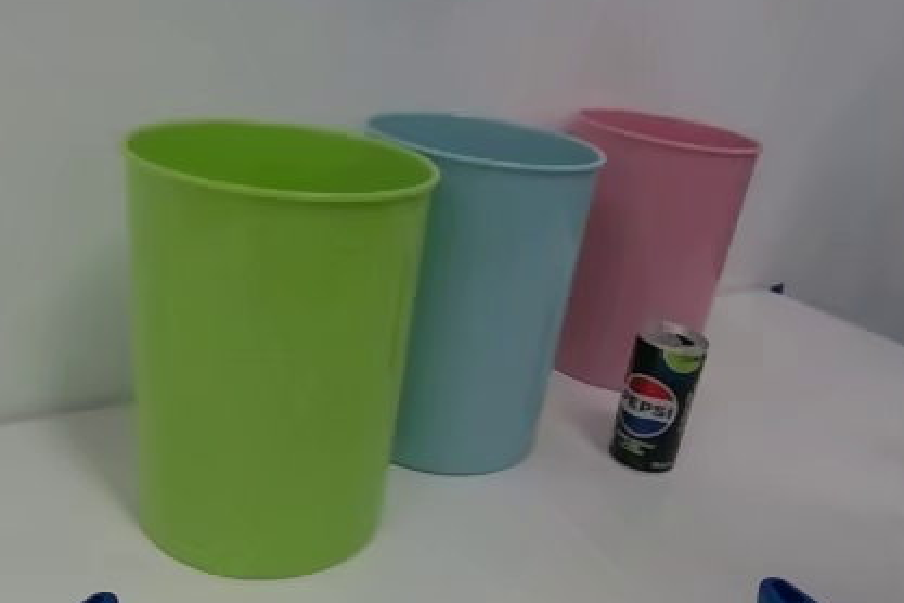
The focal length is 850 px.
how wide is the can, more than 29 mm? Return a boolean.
true

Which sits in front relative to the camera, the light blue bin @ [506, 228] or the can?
the light blue bin

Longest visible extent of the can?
109 mm

